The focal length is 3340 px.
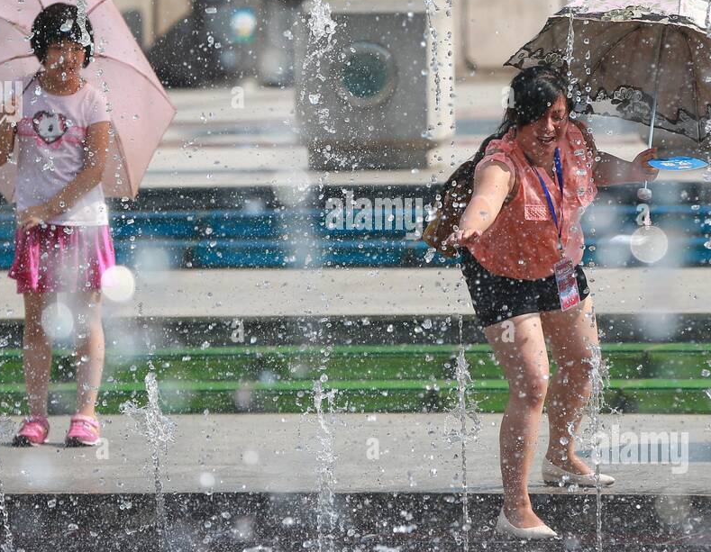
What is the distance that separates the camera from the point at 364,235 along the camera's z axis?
56.4 ft

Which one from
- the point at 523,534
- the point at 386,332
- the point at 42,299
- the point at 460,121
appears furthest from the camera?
the point at 460,121

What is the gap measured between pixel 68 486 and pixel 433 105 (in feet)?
36.6

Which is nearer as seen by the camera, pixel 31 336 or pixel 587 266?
pixel 31 336

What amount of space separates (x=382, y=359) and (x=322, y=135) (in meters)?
7.77

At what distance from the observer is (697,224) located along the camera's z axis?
17.1 meters

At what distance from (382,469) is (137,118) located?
1658mm

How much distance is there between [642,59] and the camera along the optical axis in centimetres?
985

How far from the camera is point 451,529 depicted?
949 centimetres

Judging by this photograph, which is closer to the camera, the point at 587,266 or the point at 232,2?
the point at 587,266

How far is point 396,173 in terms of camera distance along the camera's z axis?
20.4 metres

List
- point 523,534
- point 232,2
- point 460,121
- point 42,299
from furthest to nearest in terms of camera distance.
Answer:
point 232,2, point 460,121, point 42,299, point 523,534

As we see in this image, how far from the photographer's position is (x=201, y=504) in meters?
9.83

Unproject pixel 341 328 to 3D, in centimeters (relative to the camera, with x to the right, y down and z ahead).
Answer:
(-6, 22, 1438)

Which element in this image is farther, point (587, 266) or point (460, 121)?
point (460, 121)

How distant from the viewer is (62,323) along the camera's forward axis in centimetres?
1146

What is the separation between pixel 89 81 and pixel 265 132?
48.7 feet

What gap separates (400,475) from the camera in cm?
1035

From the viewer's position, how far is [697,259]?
54.2 ft

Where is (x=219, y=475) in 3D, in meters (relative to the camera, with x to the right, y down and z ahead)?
(-0.43, 0.63, 10.57)

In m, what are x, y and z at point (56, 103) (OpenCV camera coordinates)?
(-0.98, -0.56, 10.90)

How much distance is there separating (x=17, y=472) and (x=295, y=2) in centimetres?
2838

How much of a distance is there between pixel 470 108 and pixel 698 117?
1918 centimetres
